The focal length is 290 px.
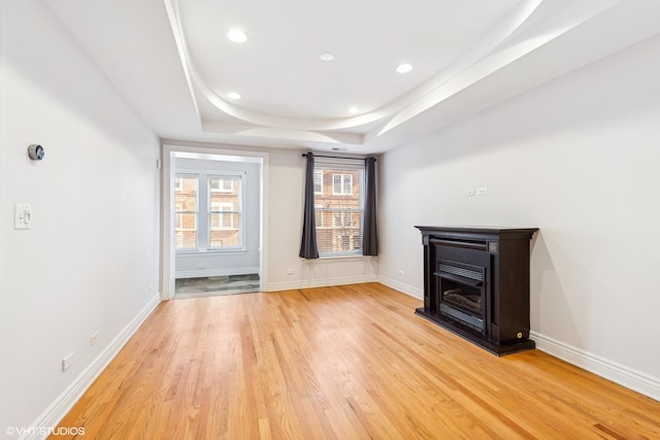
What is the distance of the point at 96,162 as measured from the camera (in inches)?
91.6

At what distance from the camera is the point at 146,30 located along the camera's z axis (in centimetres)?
186

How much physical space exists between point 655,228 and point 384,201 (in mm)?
3663

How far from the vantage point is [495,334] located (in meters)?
2.75

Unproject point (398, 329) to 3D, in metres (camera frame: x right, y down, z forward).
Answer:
(0.76, 1.22, 3.26)

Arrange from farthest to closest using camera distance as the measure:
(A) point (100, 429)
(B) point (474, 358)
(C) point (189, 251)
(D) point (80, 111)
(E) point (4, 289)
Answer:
(C) point (189, 251)
(B) point (474, 358)
(D) point (80, 111)
(A) point (100, 429)
(E) point (4, 289)

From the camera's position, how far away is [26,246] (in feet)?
5.05

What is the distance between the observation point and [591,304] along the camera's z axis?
2383mm

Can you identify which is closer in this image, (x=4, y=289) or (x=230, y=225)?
(x=4, y=289)

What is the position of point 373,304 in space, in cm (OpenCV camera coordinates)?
(63, 121, 419)

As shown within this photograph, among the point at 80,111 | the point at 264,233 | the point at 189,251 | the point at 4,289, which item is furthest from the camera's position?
the point at 189,251

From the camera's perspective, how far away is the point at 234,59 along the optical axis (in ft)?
9.15

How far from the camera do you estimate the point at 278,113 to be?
4.26m

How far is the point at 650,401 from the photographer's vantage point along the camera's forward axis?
1.97 metres

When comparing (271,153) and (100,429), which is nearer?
(100,429)

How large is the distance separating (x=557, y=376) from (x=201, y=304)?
162 inches

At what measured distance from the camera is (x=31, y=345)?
1564mm

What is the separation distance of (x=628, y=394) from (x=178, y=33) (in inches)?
161

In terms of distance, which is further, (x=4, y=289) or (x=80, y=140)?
(x=80, y=140)

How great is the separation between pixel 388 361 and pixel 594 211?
2.08 metres

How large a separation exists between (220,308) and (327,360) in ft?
6.90

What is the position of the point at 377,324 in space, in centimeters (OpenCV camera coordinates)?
(56, 122, 342)

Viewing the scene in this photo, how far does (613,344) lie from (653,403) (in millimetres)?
395
